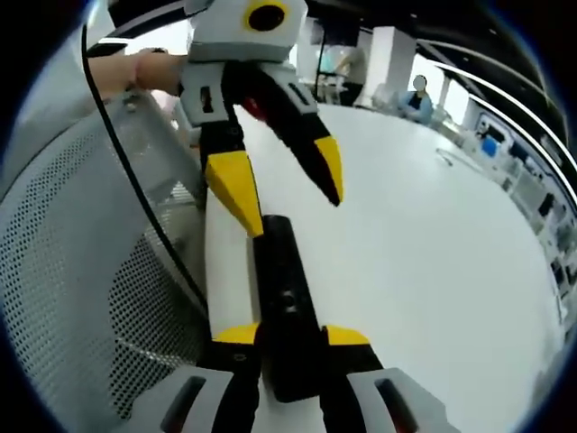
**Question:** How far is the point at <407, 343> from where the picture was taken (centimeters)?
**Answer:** 10.9

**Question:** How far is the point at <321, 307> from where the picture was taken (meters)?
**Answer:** 0.131

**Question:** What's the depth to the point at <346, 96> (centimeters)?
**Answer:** 181.6

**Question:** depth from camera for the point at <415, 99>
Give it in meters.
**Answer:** 1.495

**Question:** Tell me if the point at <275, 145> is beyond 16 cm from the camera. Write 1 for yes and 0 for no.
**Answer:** 1

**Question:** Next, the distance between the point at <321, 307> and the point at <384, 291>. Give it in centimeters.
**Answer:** 5.6

